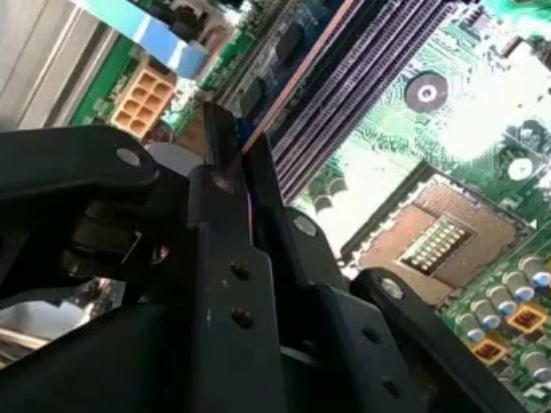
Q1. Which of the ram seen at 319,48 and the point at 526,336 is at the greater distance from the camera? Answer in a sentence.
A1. It would be the point at 526,336.

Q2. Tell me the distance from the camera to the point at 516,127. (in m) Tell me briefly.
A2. Looks like 0.189 m.

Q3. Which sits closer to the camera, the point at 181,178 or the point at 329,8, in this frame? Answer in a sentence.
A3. The point at 181,178 sits closer.

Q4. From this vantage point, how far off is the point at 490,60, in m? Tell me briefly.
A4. 0.176 m from the camera.

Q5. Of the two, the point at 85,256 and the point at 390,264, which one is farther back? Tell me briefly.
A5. the point at 390,264

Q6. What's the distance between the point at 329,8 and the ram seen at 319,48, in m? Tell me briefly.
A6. About 0.010 m apart.

